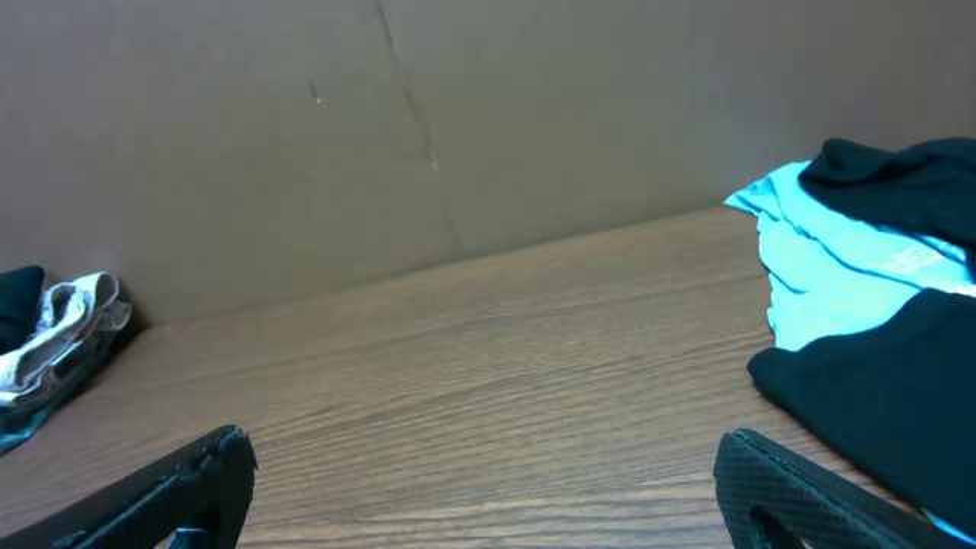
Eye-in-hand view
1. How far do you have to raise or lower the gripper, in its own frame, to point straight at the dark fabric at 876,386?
Go 111 mm down.
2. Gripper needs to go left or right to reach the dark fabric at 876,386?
Right, judging by the image.
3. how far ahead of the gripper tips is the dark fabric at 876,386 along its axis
166 mm along the approach axis.
